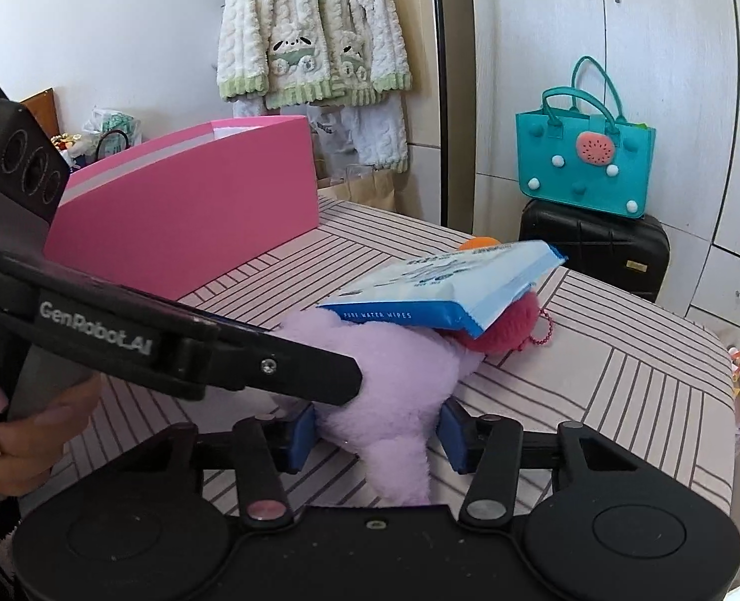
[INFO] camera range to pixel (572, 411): 160 millimeters
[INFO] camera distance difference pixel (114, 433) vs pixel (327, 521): 108 millimeters
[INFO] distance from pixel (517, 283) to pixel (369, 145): 1161 millimeters
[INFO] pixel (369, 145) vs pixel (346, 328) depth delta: 1024 millimeters
